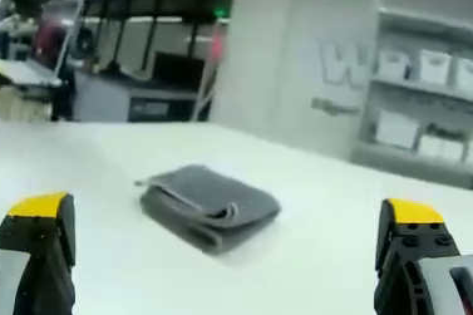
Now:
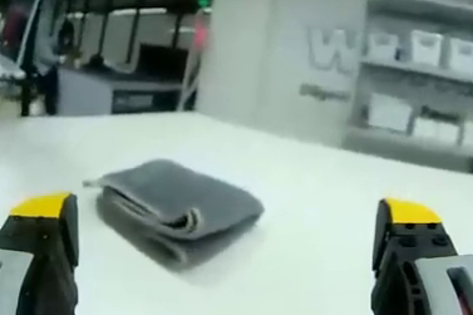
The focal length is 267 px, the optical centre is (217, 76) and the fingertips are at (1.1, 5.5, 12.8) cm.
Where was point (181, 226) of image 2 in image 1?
[220, 217]
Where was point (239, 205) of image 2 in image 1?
[262, 203]
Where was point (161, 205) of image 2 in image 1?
[200, 200]
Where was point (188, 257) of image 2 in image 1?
[224, 243]
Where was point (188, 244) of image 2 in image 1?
[224, 232]
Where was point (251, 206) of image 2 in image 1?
[272, 205]
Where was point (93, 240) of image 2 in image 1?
[137, 231]
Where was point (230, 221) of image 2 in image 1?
[256, 215]
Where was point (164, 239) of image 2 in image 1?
[205, 227]
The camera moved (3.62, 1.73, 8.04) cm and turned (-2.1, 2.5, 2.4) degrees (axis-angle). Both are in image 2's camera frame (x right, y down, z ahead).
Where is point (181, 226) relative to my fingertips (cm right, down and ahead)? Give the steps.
Match in image 1: (220, 217)
Lens distortion: too large to triangulate
Depth by eye ≈ 25.6 cm
Right of the camera ≈ -4.0 cm
Down from the camera ≈ 16.3 cm
Offset = (right, down, depth) − fingertips = (-4.0, 16.3, 25.6) − (1.1, 5.5, 12.8) = (-5.1, 10.8, 12.8) cm
Between the fingers? no
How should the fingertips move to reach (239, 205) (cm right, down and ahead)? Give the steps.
Match in image 1: (262, 203)
Lens distortion: too large to triangulate
Depth by eye ≈ 33.1 cm
Right of the camera ≈ 2.9 cm
Down from the camera ≈ 17.4 cm
Offset = (right, down, depth) − fingertips = (2.9, 17.4, 33.1) − (1.1, 5.5, 12.8) = (1.8, 11.9, 20.3) cm
Between the fingers? no
